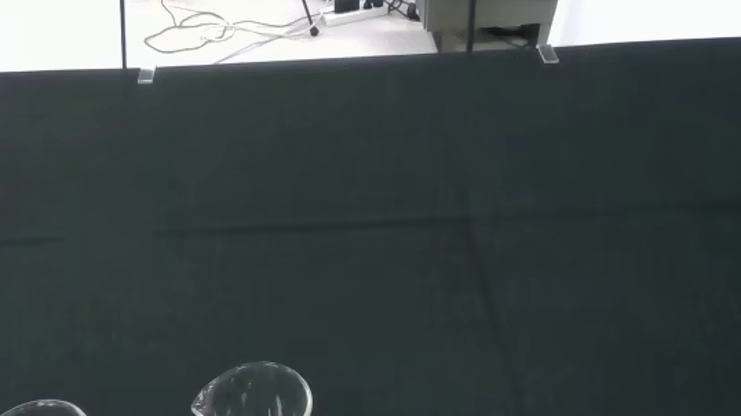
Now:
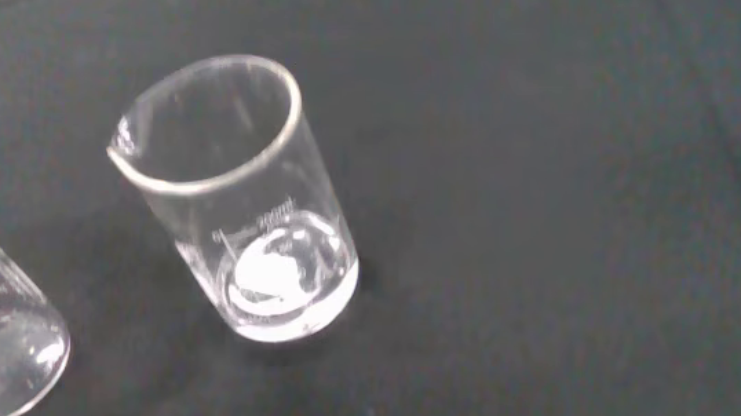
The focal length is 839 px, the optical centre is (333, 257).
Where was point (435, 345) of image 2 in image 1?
out of view
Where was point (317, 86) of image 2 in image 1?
[283, 354]
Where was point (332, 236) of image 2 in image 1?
out of view
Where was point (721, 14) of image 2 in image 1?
[531, 352]
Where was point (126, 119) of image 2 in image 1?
[202, 394]
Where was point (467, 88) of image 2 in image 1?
[381, 374]
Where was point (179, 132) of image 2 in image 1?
[227, 402]
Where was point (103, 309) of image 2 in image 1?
out of view
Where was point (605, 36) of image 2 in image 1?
[465, 354]
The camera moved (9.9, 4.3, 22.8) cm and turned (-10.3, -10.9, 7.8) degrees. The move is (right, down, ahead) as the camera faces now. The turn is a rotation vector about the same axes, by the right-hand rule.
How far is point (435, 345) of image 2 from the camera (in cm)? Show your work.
Same point in image 1: out of view, so can't triangulate
Depth ≈ 32.2 cm
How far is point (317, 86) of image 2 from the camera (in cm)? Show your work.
Same point in image 1: (283, 354)
Lens distortion: small
With the camera's turn undone = (283, 354) rotated by (10.3, 10.9, -7.8) degrees = (446, 198)
Disparity in x = 446 − 317 = 129 px
Pixels from centre = 446 − 333 = 113 px
Depth = (focal length × move right − pixels from centre × move ahead) / disparity = (839 × 9.9 − 113 × 22.8) / 129 = (8306.1 − 2576.4) / 129 = 5729.7 / 129 = 44.4 cm
